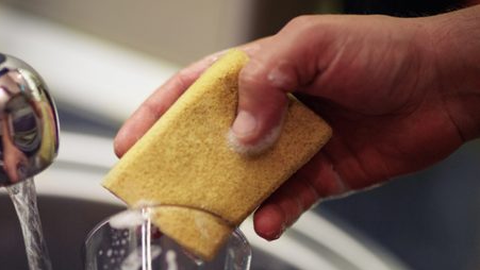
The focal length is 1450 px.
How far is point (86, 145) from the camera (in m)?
0.952
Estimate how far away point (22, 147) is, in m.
0.617
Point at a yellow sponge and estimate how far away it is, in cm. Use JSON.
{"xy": [209, 157], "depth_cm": 71.0}
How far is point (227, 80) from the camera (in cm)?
70.9
